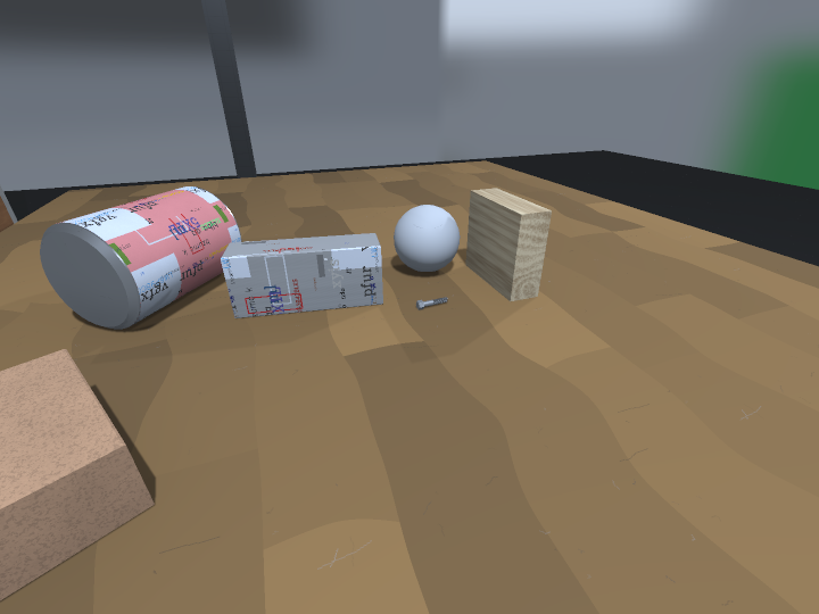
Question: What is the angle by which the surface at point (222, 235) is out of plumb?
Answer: About 8°.

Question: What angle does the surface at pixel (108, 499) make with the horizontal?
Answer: About 90°.

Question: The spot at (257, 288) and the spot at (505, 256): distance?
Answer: About 7 inches.

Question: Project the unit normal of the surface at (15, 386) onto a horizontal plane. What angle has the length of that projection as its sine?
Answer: About 0°.

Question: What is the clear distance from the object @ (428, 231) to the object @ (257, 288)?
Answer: About 1 inch.

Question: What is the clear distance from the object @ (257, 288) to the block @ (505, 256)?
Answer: About 3 inches.

